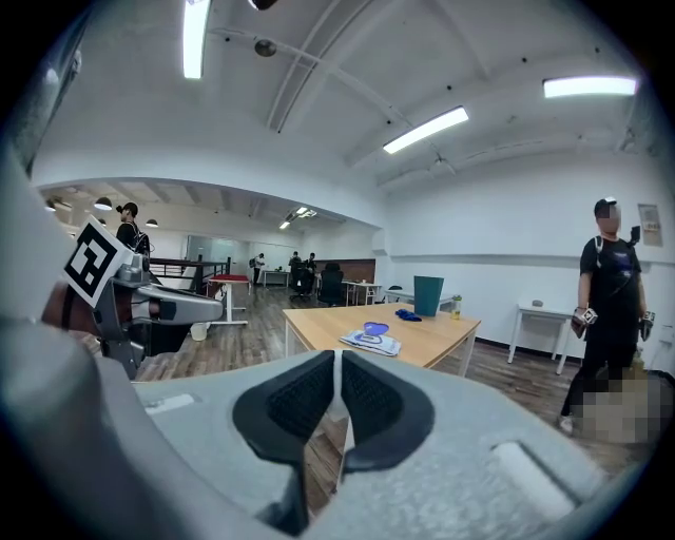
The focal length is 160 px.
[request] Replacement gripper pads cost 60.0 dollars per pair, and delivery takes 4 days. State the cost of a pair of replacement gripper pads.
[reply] A pair of replacement gripper pads costs 60.0 dollars.
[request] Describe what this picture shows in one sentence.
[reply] A gripper's view of a large white room with a wooden table holding a few items, a person in black standing to the right, and more people in the background.
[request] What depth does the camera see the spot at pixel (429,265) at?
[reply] 2.93 m
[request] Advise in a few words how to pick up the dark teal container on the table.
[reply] Grip its rim and lift it upright.
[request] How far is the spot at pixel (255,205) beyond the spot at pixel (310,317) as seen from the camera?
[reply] 4.05 m
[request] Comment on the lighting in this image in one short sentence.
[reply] Bright ceiling lights illuminate the room, while the corners of the fisheye view are black.
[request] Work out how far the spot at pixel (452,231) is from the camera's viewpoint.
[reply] 2.49 m
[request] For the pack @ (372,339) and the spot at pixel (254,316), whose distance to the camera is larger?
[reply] the spot at pixel (254,316)
